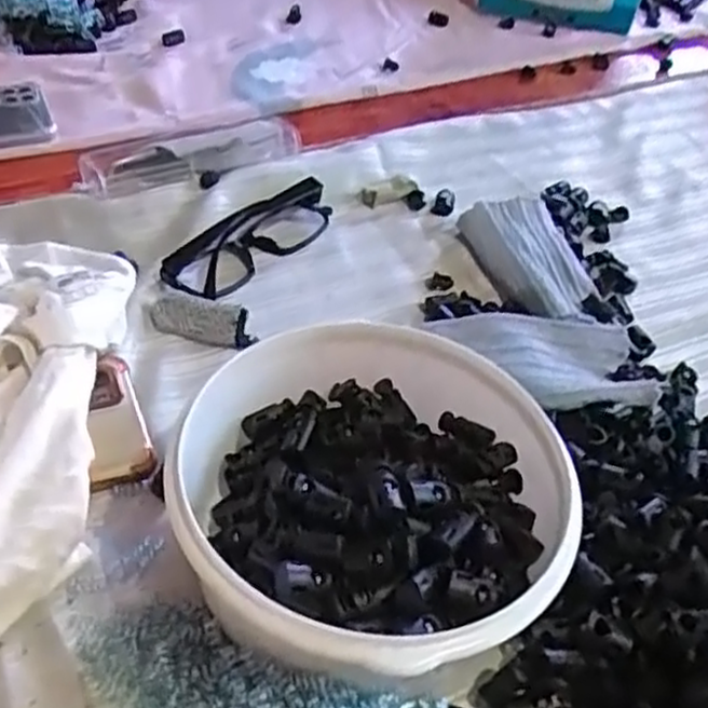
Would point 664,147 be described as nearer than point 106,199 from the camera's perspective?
No

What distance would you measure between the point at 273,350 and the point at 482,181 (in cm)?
33.2

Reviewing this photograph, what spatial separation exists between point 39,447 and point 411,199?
1.132 feet

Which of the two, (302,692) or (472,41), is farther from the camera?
(472,41)

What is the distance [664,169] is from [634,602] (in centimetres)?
42.9

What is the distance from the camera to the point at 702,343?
52.0 cm

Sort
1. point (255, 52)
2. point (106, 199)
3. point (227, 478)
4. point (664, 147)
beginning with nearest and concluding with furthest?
point (227, 478) < point (106, 199) < point (664, 147) < point (255, 52)

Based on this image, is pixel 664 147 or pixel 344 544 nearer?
pixel 344 544

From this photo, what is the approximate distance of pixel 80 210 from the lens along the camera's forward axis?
1.827 ft

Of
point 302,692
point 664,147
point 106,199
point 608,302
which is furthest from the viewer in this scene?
point 664,147

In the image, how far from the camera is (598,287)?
0.529 meters

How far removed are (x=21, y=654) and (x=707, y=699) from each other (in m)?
0.276

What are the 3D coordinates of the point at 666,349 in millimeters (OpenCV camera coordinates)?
(190, -3, 510)

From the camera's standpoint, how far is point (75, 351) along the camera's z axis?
39.8 cm

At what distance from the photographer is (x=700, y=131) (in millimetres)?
719

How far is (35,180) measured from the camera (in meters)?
0.622

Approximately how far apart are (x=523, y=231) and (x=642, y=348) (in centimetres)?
10.5

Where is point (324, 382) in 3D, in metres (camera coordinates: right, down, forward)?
(-0.015, 0.014, 0.397)

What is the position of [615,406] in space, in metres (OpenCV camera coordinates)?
(0.134, 0.027, 0.429)

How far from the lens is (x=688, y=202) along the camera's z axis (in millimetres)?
640

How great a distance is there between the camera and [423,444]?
1.248ft

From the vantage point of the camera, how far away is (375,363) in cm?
40.0

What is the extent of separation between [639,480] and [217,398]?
20.1 centimetres
